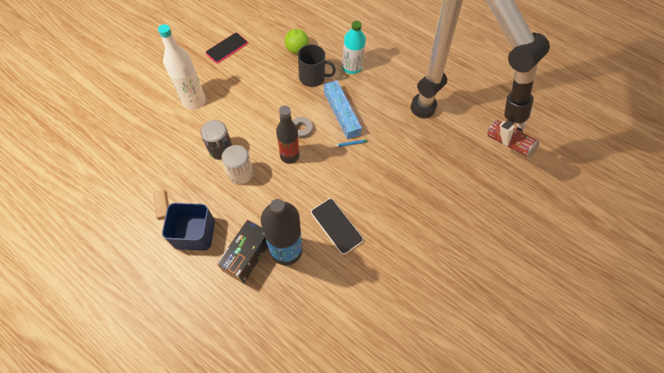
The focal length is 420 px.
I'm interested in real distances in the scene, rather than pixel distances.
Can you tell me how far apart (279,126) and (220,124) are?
0.185 metres

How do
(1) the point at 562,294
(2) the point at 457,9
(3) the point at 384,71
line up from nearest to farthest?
(2) the point at 457,9 < (1) the point at 562,294 < (3) the point at 384,71

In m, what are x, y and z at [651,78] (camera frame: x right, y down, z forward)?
(1.126, -0.382, 1.472)

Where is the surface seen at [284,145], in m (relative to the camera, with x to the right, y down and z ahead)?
(-0.134, -0.116, 1.176)

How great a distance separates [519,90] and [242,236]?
0.778 meters

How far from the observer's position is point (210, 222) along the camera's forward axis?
112.7cm

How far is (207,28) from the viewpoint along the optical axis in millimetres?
1498

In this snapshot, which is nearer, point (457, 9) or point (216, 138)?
point (457, 9)

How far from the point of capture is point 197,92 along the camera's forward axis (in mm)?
1289

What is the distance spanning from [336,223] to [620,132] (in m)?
0.989

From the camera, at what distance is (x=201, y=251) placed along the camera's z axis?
1.140m

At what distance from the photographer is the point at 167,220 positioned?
3.608ft

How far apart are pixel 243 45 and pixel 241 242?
74.9 cm

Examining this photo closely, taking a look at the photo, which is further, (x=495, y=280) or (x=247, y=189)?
(x=247, y=189)

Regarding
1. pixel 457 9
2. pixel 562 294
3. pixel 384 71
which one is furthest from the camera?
pixel 384 71

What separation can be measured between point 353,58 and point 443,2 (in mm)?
402

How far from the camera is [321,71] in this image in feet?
4.428

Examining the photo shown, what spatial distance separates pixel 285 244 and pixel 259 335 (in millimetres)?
264

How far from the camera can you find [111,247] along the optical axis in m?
1.137

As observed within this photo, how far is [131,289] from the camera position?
42.90 inches

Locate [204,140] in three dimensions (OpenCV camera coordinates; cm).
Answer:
(-36.1, -13.1, 118.0)

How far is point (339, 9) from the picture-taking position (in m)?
1.563
